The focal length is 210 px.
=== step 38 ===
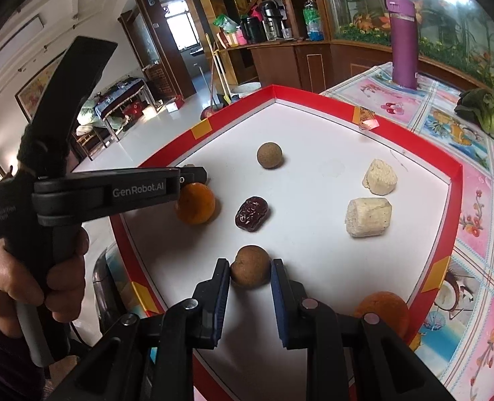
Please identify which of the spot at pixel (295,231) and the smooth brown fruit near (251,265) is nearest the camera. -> the smooth brown fruit near (251,265)
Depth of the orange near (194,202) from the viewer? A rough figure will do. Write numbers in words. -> fifteen centimetres
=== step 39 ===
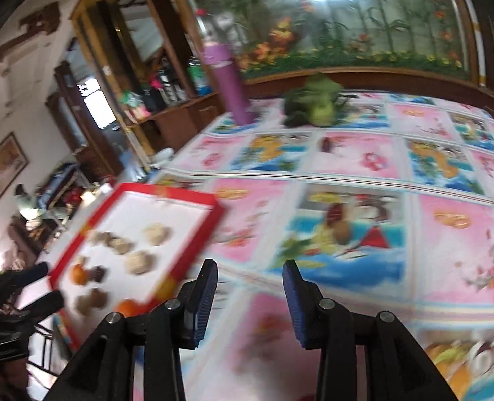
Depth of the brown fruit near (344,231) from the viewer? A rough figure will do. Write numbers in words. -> eighteen centimetres
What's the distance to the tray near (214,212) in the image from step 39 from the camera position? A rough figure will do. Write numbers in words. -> twenty-four centimetres
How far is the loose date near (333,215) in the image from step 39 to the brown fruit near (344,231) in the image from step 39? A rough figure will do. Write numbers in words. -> two centimetres
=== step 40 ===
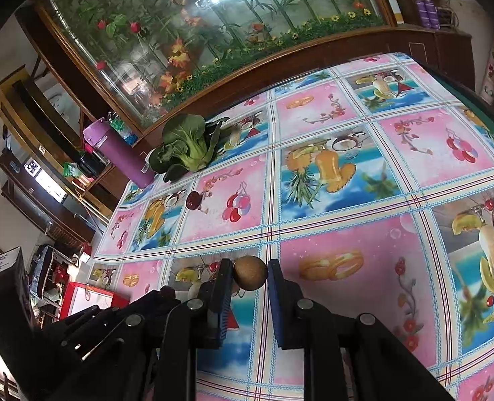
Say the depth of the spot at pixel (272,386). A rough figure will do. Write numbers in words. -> ten centimetres
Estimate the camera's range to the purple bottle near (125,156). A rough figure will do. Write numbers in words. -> forty-three centimetres
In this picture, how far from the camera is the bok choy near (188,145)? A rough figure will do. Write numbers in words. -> thirty-three centimetres
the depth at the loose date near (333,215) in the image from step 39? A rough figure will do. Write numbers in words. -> twenty centimetres
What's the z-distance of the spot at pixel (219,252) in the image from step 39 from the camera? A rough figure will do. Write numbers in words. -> twenty-two centimetres
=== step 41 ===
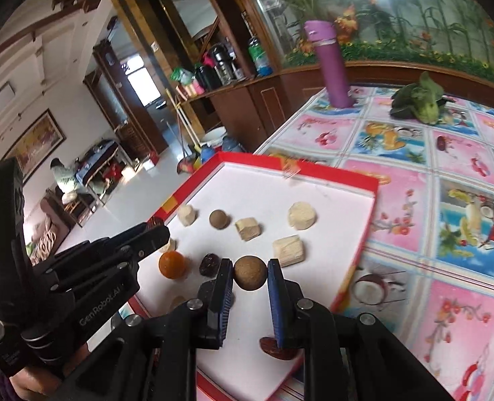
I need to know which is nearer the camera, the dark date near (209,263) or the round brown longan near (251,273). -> the round brown longan
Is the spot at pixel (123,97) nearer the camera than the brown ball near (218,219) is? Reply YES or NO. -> NO
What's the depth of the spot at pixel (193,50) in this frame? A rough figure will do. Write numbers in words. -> one hundred sixty-seven centimetres
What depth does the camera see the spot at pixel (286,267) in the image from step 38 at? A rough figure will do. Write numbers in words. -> thirteen centimetres
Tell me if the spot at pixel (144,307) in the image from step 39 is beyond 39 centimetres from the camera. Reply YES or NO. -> NO
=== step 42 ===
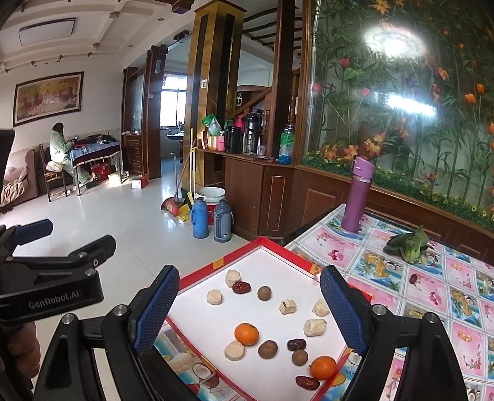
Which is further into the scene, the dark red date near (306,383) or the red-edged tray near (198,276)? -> the red-edged tray
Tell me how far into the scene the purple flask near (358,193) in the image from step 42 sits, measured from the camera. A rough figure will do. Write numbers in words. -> fifty-four centimetres
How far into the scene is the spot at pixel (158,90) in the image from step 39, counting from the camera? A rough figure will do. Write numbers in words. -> one hundred forty-five centimetres
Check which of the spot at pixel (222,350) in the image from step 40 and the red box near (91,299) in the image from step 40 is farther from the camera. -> the red box near (91,299) in the image from step 40
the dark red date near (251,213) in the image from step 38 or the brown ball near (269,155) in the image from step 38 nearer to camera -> the dark red date
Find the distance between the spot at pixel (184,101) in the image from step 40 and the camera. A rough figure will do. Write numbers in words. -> one hundred fifteen centimetres
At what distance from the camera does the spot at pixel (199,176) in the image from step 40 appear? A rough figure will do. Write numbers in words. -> thirty-five centimetres
